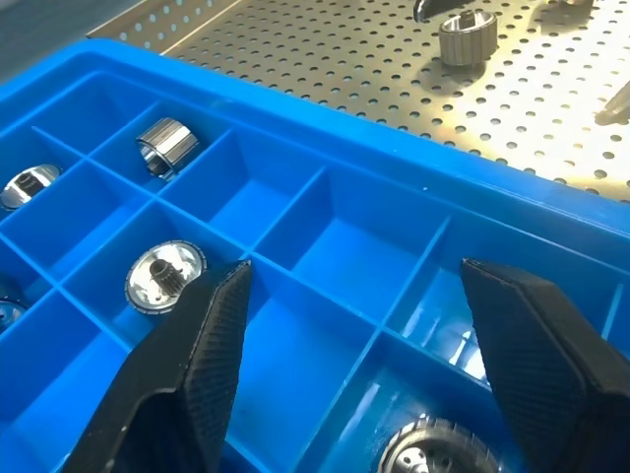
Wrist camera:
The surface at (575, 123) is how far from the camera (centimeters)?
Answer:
The camera is 22 cm from the surface at (575, 123).
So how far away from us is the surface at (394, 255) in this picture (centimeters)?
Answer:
Estimated at 17 cm.
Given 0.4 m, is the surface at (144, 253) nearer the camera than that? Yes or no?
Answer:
yes
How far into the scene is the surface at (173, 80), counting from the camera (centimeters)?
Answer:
Around 20 cm.
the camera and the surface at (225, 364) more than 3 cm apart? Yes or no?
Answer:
yes
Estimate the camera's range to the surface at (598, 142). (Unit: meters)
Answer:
I'd estimate 0.21 m.
